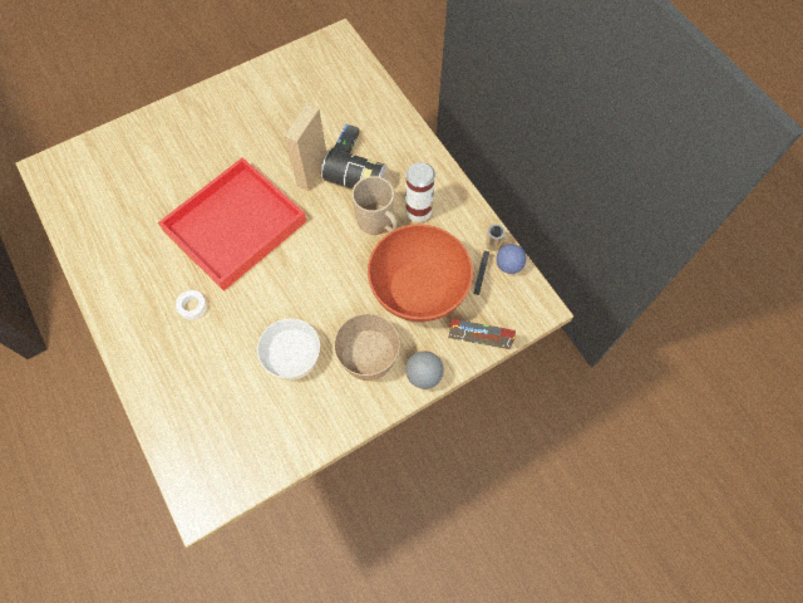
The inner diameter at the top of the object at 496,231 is 2.5 centimeters.
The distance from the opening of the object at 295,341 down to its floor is 3.4 centimeters.
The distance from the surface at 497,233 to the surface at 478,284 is 11.4 centimeters.
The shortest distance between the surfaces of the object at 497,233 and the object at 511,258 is 1.0 centimeters.
